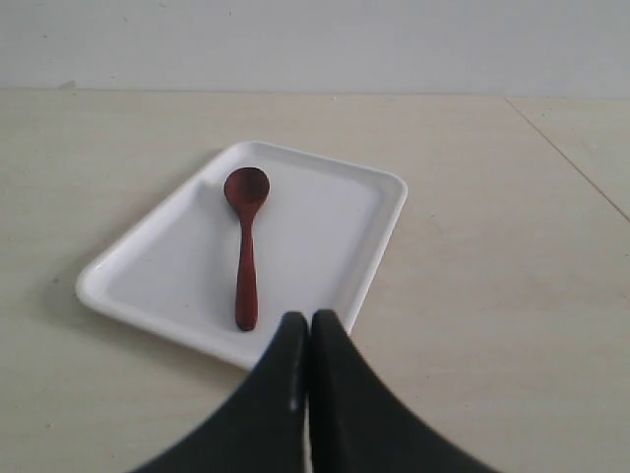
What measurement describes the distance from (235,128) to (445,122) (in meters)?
0.266

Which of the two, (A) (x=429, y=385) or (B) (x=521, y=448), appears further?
(A) (x=429, y=385)

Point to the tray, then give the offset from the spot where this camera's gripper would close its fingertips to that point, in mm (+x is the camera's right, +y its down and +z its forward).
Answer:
(325,247), offset (11, -5, 289)

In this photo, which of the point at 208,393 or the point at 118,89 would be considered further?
the point at 118,89

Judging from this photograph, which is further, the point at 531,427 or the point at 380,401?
the point at 531,427

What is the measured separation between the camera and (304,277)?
379 millimetres

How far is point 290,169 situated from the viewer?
1.664 ft

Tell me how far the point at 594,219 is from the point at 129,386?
0.426 meters

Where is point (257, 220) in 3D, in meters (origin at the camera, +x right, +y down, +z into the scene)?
(-0.050, 0.004, 0.434)

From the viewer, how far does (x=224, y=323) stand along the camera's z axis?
33.8 centimetres

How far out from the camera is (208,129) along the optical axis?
56.8cm

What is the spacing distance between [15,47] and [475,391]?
0.630 metres

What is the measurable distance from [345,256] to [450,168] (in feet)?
0.640

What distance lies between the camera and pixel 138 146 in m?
0.526

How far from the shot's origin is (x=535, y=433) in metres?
0.287

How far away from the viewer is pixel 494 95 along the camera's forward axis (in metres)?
0.691

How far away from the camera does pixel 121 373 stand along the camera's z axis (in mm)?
303

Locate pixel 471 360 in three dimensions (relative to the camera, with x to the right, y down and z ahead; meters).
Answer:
(0.105, 0.096, 0.326)
